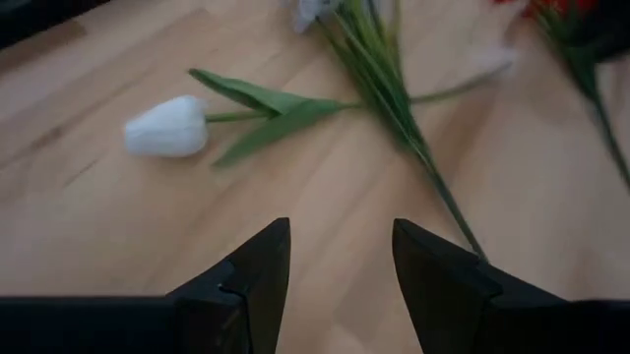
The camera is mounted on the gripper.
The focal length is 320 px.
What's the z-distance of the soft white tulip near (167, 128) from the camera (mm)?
169 mm.
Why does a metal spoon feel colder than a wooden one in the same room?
Metal conducts heat away from your hand faster than wood does, so it feels colder even at the same temperature.
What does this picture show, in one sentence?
It shows flowers with long green stems lying on a light wooden surface, seen from behind a pair of black gripper fingers.
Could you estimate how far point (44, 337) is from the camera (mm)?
36 mm.
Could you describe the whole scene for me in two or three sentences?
A white tulip with green leaves lies on a pale wooden surface, with another long green stem crossing over it. Part of a red flower shows at the top right, along with dark objects near the upper corners. Two black gripper fingers reach in from the bottom of the view.
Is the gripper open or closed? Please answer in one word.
Open
